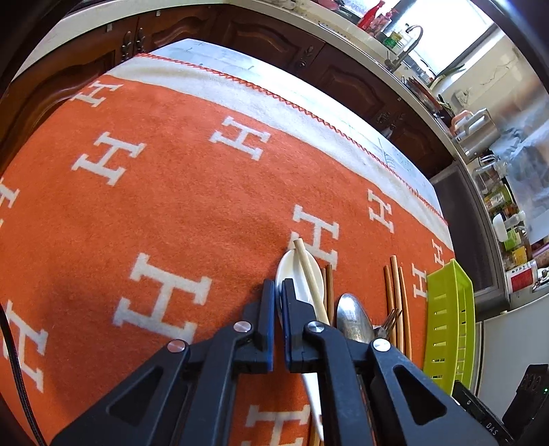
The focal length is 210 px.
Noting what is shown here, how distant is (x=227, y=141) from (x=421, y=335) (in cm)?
29.4

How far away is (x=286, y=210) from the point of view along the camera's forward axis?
16.2 cm

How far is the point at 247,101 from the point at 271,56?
21.07 inches

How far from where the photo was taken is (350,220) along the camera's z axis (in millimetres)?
193

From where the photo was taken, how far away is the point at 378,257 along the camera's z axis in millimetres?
192

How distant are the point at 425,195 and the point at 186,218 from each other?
448 mm

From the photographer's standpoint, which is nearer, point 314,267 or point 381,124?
point 314,267

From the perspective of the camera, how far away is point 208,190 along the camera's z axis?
13.9cm

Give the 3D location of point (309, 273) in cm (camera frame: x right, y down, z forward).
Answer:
(2.4, 2.8, 14.0)

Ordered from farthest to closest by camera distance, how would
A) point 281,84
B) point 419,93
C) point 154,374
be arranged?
point 419,93 → point 281,84 → point 154,374

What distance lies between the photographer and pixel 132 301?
91 millimetres

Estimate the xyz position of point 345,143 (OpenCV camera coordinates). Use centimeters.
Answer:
(9.6, -11.9, 25.3)

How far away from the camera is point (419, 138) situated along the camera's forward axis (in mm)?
661

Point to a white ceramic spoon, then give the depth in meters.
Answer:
[301,278], 0.141 meters

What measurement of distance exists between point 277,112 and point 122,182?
0.604 feet

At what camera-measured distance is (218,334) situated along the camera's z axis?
73mm

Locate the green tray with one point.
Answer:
[450, 318]

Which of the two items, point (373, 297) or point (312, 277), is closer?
point (312, 277)

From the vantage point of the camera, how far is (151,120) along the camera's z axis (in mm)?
139
